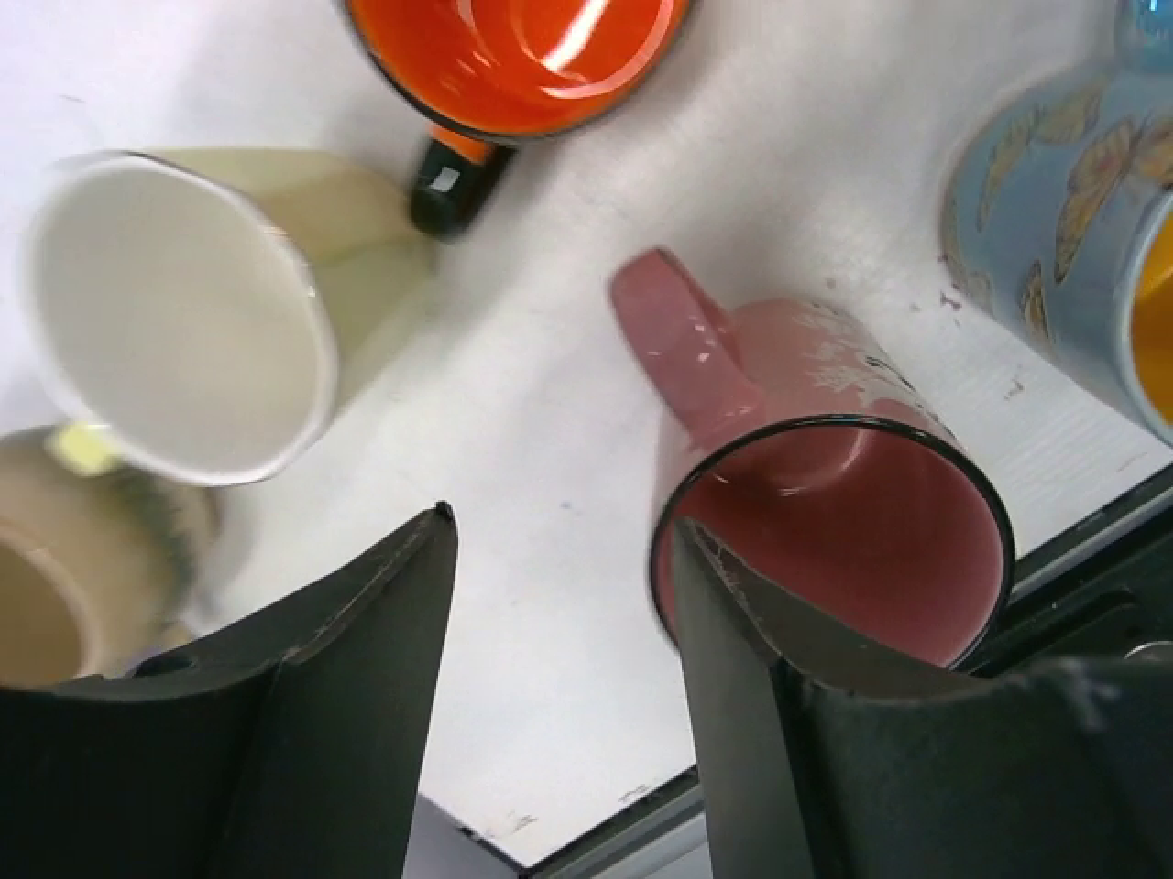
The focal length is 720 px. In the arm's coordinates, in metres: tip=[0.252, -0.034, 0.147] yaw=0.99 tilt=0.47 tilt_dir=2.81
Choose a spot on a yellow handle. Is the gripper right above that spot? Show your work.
Yellow handle: at (79, 447)
Spot straight below the gripper: (621, 338)
Offset right in the image ≈ -0.148 m
Offset up in the image ≈ -0.008 m
Image right, in the arm's axes = (cos(yaw), sin(yaw)) = (cos(0.99), sin(0.99)) = (0.549, 0.836)
Image up, in the arm's axes = (-sin(yaw), cos(yaw)) = (-0.836, 0.549)
Move = offset right × image right + offset up × image up = -0.148 × (0.549, 0.836) + (-0.008) × (-0.836, 0.549) = (-0.075, -0.128) m
Target = tip + move = (0.252, -0.034) + (-0.075, -0.128) = (0.177, -0.162) m
Length of the move = √((-0.075)² + (-0.128)²) = 0.148 m
Lined up (within 0.02 m)? 0.148 ≥ 0.02, so no
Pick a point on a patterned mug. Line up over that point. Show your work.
Patterned mug: at (1056, 227)
Spot straight below the gripper: (621, 338)
Offset right in the image ≈ 0.108 m
Offset up in the image ≈ 0.056 m
Image right, in the arm's axes = (cos(yaw), sin(yaw)) = (cos(0.99), sin(0.99)) = (0.549, 0.836)
Image up, in the arm's axes = (-sin(yaw), cos(yaw)) = (-0.836, 0.549)
Move = offset right × image right + offset up × image up = 0.108 × (0.549, 0.836) + 0.056 × (-0.836, 0.549) = (0.012, 0.121) m
Target = tip + move = (0.252, -0.034) + (0.012, 0.121) = (0.264, 0.087) m
Length of the move = √(0.012² + 0.121²) = 0.122 m
Already lined up (within 0.02 m)? 0.122 ≥ 0.02, so no
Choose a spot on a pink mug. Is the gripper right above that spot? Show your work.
Pink mug: at (803, 453)
Spot straight below the gripper: (621, 338)
Offset right in the image ≈ 0.071 m
Offset up in the image ≈ -0.035 m
Image right, in the arm's axes = (cos(yaw), sin(yaw)) = (cos(0.99), sin(0.99)) = (0.549, 0.836)
Image up, in the arm's axes = (-sin(yaw), cos(yaw)) = (-0.836, 0.549)
Move = offset right × image right + offset up × image up = 0.071 × (0.549, 0.836) + (-0.035) × (-0.836, 0.549) = (0.068, 0.040) m
Target = tip + move = (0.252, -0.034) + (0.068, 0.040) = (0.320, 0.006) m
Length of the move = √(0.068² + 0.040²) = 0.079 m
Lined up (within 0.02 m)? 0.079 ≥ 0.02, so no
